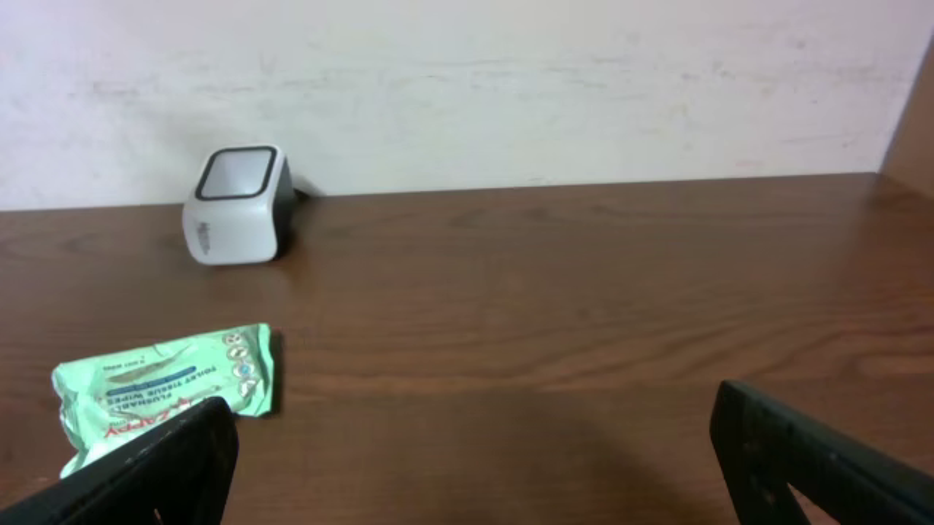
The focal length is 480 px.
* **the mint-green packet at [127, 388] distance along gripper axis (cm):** 15.5
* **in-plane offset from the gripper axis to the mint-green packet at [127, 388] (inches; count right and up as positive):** (-8.1, -4.7)
